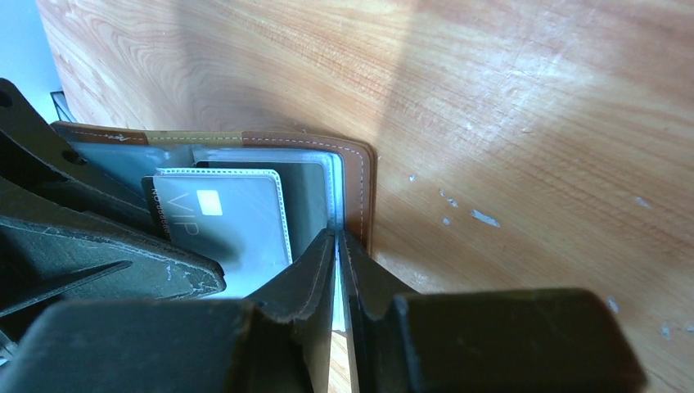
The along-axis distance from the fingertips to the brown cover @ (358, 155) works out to 0.5 in.
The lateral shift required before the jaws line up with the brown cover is 0.4 in right.
